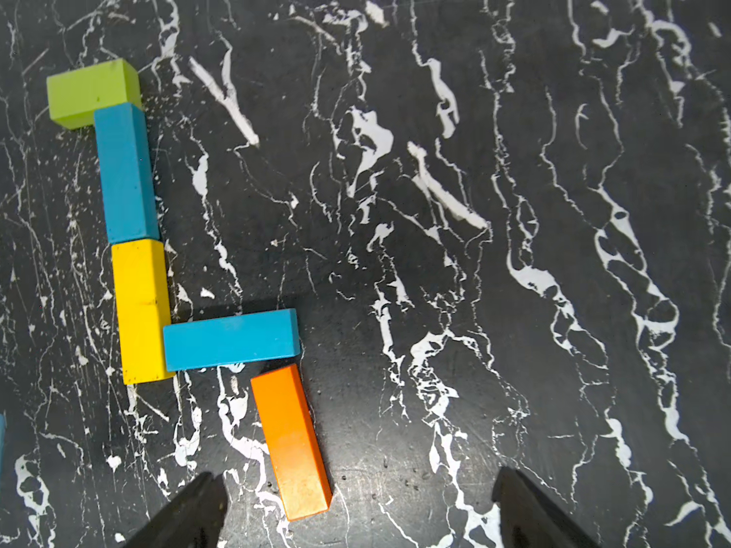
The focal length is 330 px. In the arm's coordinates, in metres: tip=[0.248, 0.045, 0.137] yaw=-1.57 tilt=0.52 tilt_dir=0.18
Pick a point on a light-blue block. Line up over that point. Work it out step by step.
Light-blue block: pixel (252, 337)
Spot straight below the gripper: (383, 390)
Error right in the image: about -0.086 m
Error up in the image: about 0.033 m
Image right, in the arm's axes = (cos(yaw), sin(yaw)) = (cos(-1.57), sin(-1.57)) = (0.001, -1.000)
Image up, in the arm's axes = (-sin(yaw), cos(yaw)) = (1.000, 0.001)
Move = error right * image right + error up * image up = -0.086 * (0.001, -1.000) + 0.033 * (1.000, 0.001) = (0.033, 0.086) m
Goal = tip + move = (0.248, 0.045) + (0.033, 0.086) = (0.281, 0.131) m
Length of the move = sqrt(0.033^2 + 0.086^2) = 0.092 m
Lined up before moving (within 0.02 m)? 0.092 >= 0.02, so no
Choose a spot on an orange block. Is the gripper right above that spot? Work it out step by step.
Orange block: pixel (288, 431)
Spot straight below the gripper: (383, 390)
Error right in the image: about -0.061 m
Error up in the image: about -0.024 m
Image right, in the arm's axes = (cos(yaw), sin(yaw)) = (cos(-1.57), sin(-1.57)) = (0.001, -1.000)
Image up, in the arm's axes = (-sin(yaw), cos(yaw)) = (1.000, 0.001)
Move = error right * image right + error up * image up = -0.061 * (0.001, -1.000) + (-0.024) * (1.000, 0.001) = (-0.024, 0.061) m
Goal = tip + move = (0.248, 0.045) + (-0.024, 0.061) = (0.224, 0.106) m
Length of the move = sqrt((-0.024)^2 + 0.061^2) = 0.066 m
Lined up (within 0.02 m)? 0.066 >= 0.02, so no
